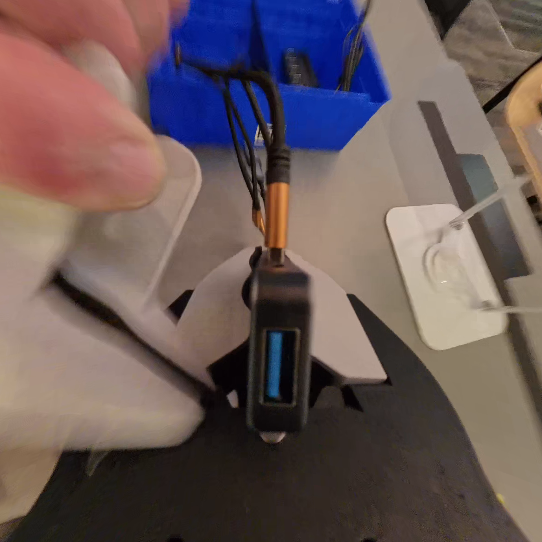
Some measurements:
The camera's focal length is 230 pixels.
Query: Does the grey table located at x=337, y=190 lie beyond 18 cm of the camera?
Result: yes
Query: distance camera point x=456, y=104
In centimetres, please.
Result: It's 50 cm away.
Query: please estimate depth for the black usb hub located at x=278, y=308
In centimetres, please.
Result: The camera is 4 cm from the black usb hub located at x=278, y=308.
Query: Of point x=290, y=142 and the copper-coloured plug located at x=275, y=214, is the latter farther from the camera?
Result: no
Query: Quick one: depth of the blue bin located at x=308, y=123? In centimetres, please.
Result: Depth: 31 cm.
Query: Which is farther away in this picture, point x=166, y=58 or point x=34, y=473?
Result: It would be point x=166, y=58.
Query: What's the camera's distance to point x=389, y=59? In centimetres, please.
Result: About 49 cm from the camera.
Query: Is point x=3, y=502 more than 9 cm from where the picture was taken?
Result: yes
